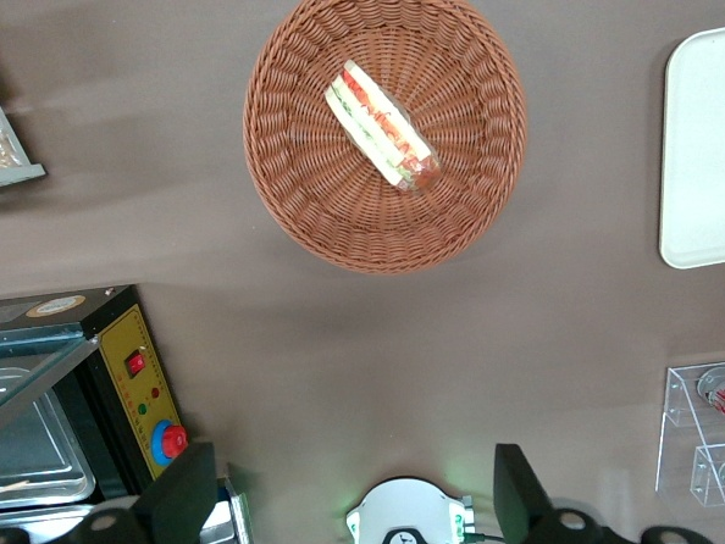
the round reddish-brown wicker basket at column 306, row 207 lateral offset from the gripper axis = left 9 cm
the sandwich at column 380, row 126 gripper-relative location = right 0 cm, then up 17 cm, then forward 31 cm
the round reddish-brown wicker basket at column 306, row 207 depth along approach from the jaw tips = 41 cm
